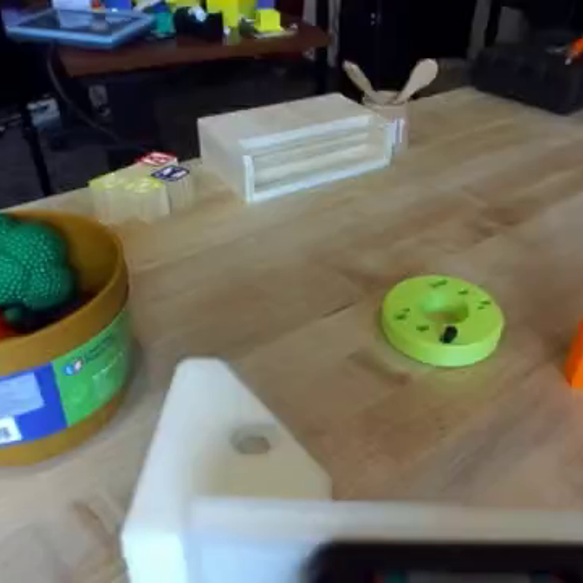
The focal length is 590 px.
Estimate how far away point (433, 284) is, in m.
0.47
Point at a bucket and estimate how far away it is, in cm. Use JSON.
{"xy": [5, 402], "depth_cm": 30.1}
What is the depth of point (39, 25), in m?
1.47
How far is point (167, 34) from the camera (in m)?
1.56
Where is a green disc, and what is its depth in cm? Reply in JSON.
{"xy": [441, 314], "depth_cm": 46.1}
